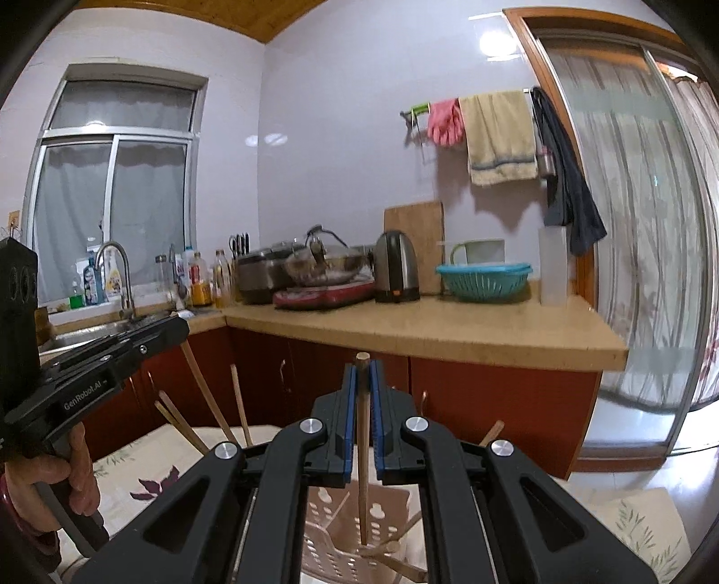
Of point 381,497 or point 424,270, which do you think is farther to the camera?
point 424,270

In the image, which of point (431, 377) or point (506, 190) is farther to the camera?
point (506, 190)

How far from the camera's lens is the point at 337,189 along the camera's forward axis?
49.61 inches

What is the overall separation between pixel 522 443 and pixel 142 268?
184.9 centimetres

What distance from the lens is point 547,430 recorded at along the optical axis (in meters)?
0.381

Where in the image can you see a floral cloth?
[135,472]

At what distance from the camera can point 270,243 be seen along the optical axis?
1.613 m

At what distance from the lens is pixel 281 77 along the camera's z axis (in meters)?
1.385

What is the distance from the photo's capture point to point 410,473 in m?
0.065

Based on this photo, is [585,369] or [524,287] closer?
[585,369]

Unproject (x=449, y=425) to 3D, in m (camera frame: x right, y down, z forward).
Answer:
(0.176, 0.247, 0.500)

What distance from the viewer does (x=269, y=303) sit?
108.4 cm

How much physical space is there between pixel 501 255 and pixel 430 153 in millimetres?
523

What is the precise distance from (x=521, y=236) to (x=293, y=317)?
2.658ft

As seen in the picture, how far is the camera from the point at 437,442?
0.227ft

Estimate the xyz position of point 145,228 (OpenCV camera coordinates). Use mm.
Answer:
(-1296, -447, 1223)

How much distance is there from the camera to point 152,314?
104.9 centimetres

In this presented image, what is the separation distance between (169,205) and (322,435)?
6.067 feet
